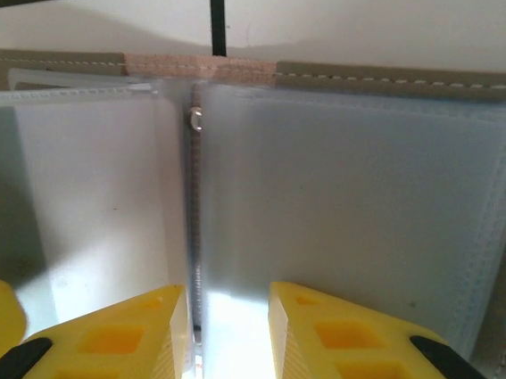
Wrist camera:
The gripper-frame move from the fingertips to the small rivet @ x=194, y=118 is 0.008 m left, 0.045 m up and 0.016 m forward.
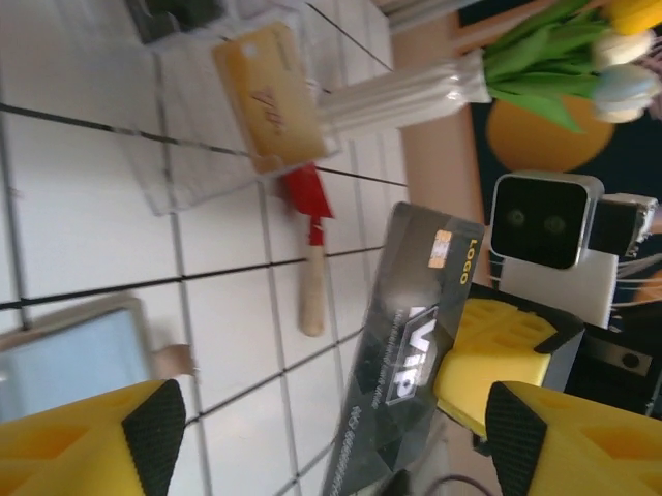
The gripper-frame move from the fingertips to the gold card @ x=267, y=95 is 0.044 m left, 0.044 m up and 0.222 m forward.
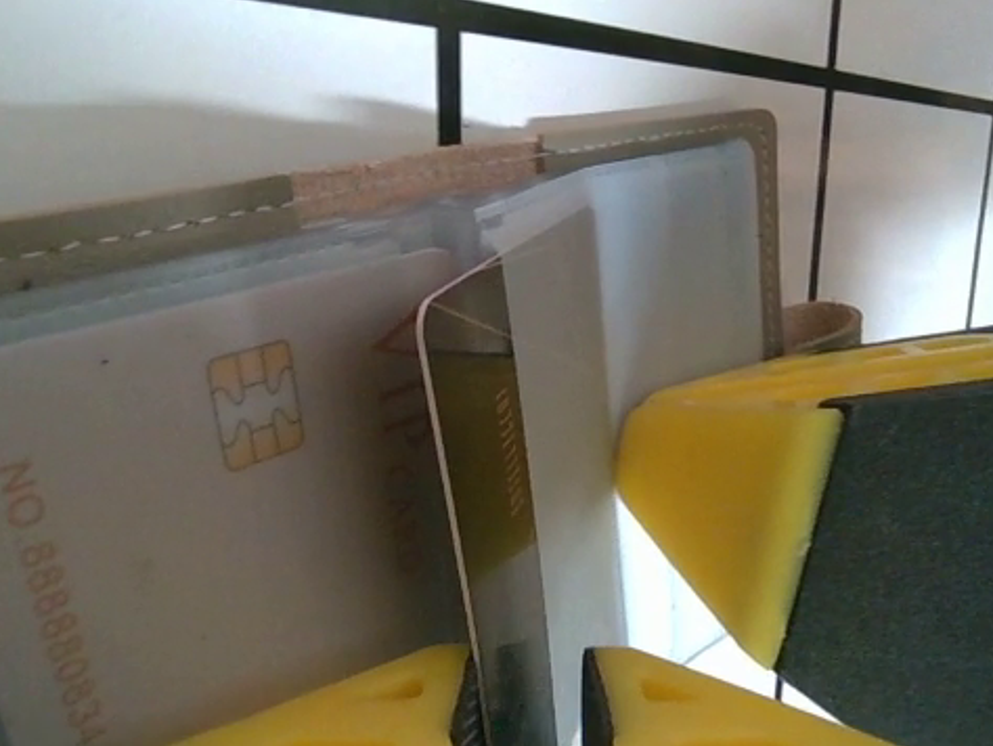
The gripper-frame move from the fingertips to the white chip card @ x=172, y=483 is 0.034 m left, 0.029 m up and 0.004 m back.
